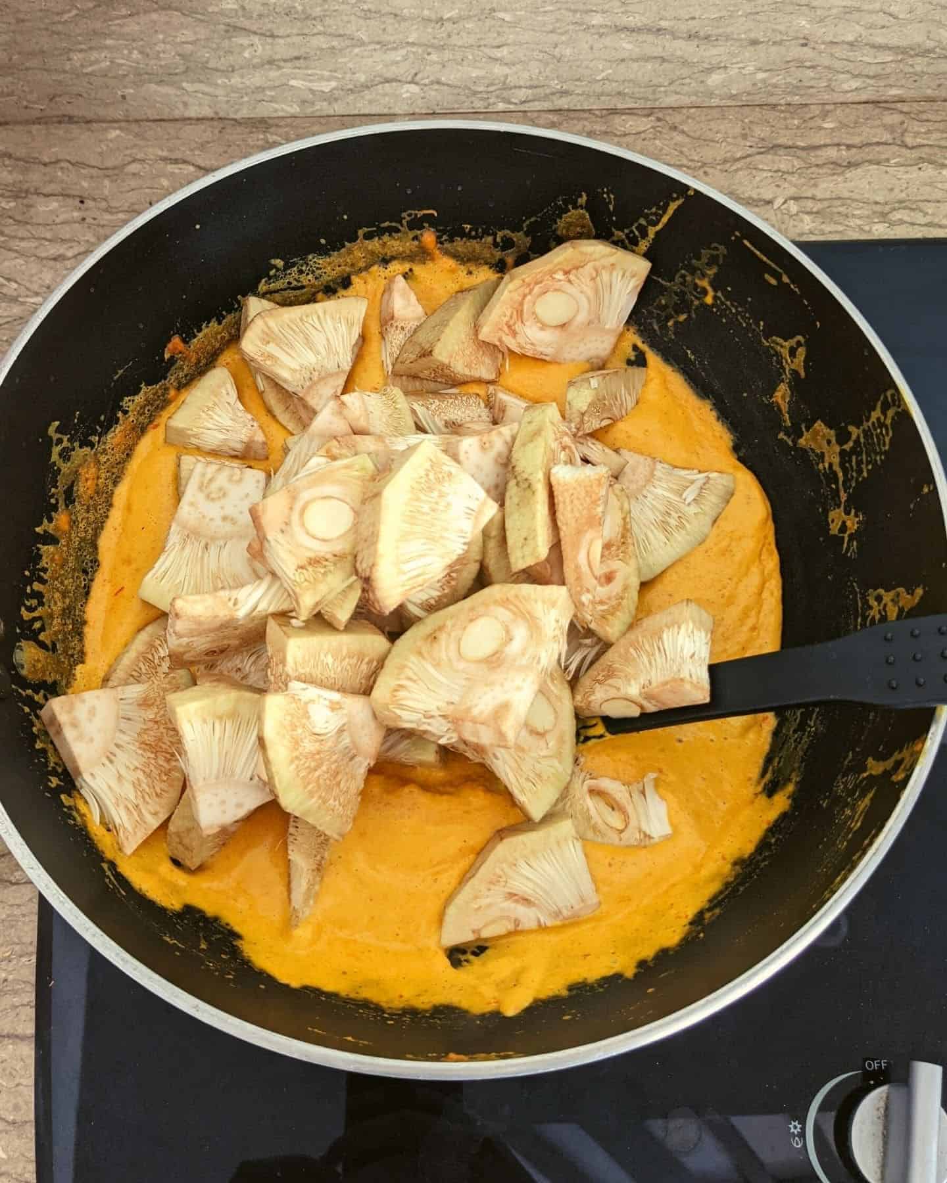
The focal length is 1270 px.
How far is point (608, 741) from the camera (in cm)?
43.0
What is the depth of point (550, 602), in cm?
37.3
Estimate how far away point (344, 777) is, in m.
0.38
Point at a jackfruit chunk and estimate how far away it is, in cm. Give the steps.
Position in the image: (473, 666)
Endpoints: (386, 723), (571, 603)
Apparent span = √((571 − 386)² + (723 − 603)²) = 221 px
True span ≈ 6.5 cm
Distance = focal length × true span / apparent span = 1270 × 6.5 / 221 = 37.4 cm
